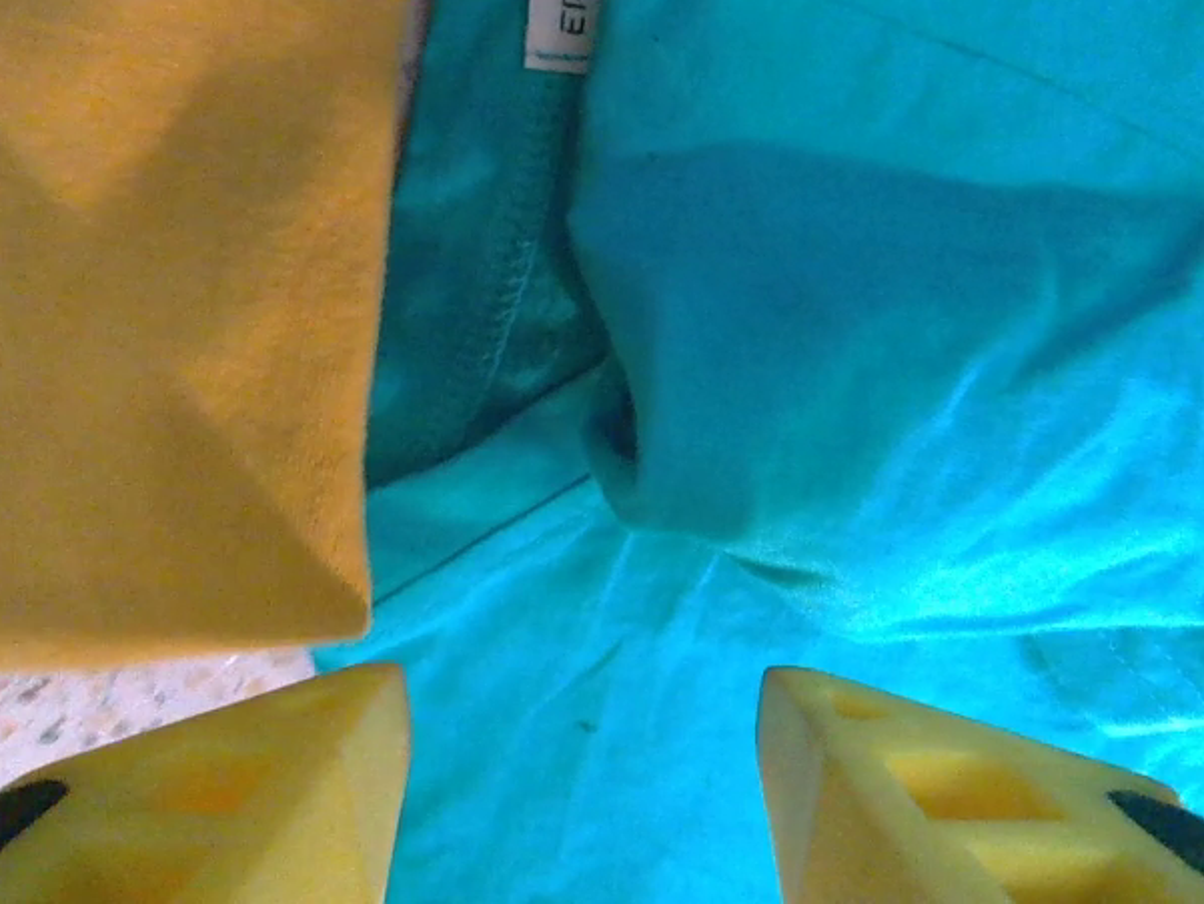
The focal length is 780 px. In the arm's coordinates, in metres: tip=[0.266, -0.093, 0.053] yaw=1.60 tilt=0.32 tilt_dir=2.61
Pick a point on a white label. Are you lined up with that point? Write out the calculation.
White label: at (563, 5)
Going straight down, the gripper lands at: (540, 572)
Error right in the image ≈ 0.005 m
Error up in the image ≈ 0.090 m
Image right, in the arm's axes = (cos(yaw), sin(yaw)) = (cos(1.60), sin(1.60)) = (-0.029, 1.000)
Image up, in the arm's axes = (-sin(yaw), cos(yaw)) = (-1.000, -0.029)
Move = error right × image right + error up × image up = 0.005 × (-0.029, 1.000) + 0.090 × (-1.000, -0.029) = (-0.090, 0.002) m
Target = tip + move = (0.266, -0.093) + (-0.090, 0.002) = (0.176, -0.091) m
Length of the move = √((-0.090)² + 0.002²) = 0.090 m
Lined up (within 0.02 m)? 0.090 ≥ 0.02, so no
